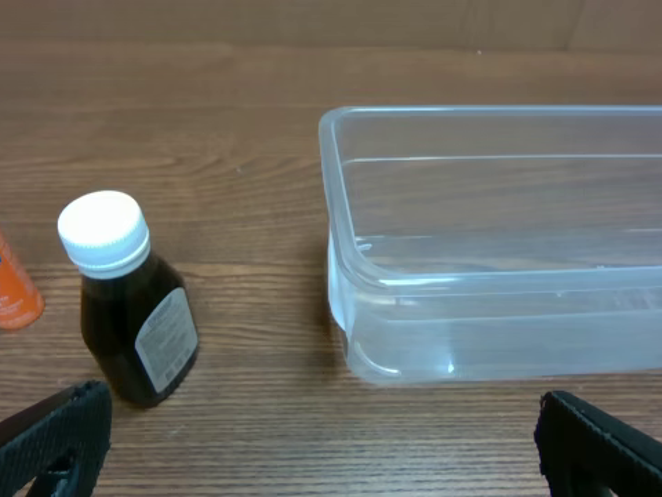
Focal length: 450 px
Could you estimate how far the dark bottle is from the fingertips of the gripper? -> The Euclidean distance from the gripper fingertips to the dark bottle is 120 mm.
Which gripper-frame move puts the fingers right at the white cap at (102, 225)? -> The displacement from the fingertips to the white cap at (102, 225) in the end-effector frame is 79 mm left, 9 mm up and 78 mm forward.
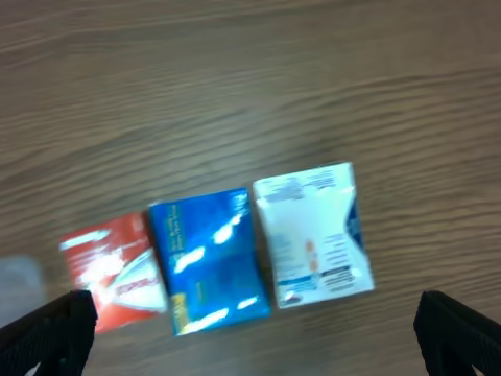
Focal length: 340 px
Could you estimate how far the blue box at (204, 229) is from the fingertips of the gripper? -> The Euclidean distance from the gripper fingertips to the blue box at (204, 229) is 194 mm.
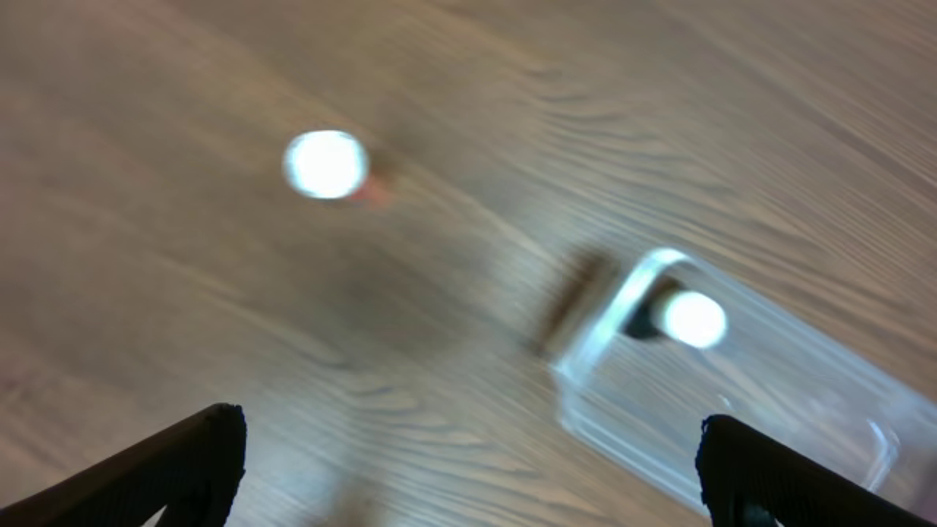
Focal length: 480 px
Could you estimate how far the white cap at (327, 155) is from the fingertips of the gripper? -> The Euclidean distance from the gripper fingertips to the white cap at (327, 155) is 179 mm.
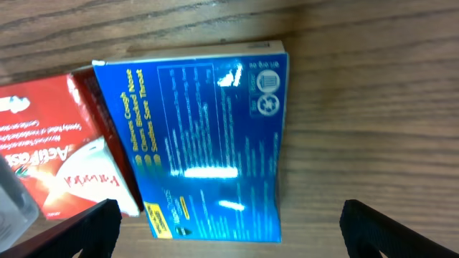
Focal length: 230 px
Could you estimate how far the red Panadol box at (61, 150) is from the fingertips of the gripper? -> The Euclidean distance from the gripper fingertips to the red Panadol box at (61, 150) is 96 mm.
